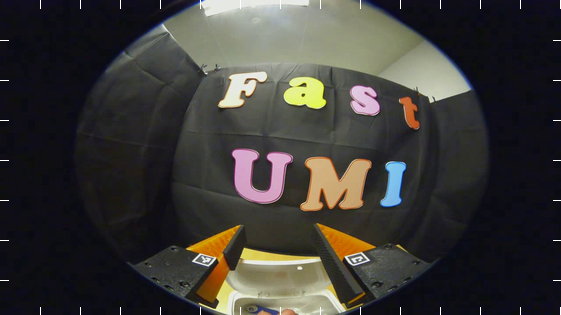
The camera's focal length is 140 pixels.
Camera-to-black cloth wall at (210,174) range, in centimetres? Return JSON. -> {"answer_cm": 68.4}
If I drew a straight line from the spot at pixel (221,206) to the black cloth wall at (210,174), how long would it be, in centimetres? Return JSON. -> {"answer_cm": 20.5}
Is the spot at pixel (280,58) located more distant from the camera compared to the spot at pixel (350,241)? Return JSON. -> {"answer": true}
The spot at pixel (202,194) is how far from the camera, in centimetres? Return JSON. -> {"answer_cm": 68.1}
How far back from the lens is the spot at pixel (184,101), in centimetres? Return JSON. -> {"answer_cm": 64.6}
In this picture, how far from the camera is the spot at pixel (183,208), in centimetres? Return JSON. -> {"answer_cm": 68.0}
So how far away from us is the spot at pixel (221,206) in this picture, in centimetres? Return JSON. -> {"answer_cm": 67.1}
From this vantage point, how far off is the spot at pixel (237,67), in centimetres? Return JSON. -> {"answer_cm": 72.2}
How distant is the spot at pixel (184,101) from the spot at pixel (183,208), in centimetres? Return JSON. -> {"answer_cm": 77.4}
